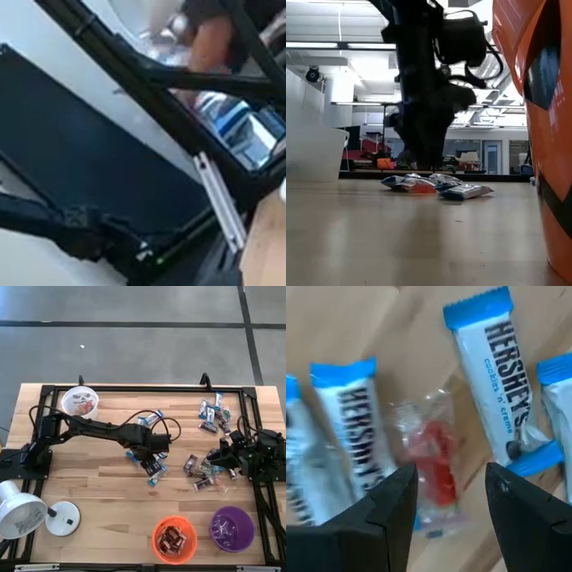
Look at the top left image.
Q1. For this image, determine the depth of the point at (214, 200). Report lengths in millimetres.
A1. 792

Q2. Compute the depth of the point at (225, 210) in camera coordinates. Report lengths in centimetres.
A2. 77.5

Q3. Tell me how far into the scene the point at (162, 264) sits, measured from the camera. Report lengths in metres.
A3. 0.988

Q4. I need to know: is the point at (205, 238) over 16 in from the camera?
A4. yes

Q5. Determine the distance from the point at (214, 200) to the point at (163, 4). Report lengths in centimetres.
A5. 28.0

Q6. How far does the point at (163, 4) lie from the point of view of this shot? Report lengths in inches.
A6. 24.8

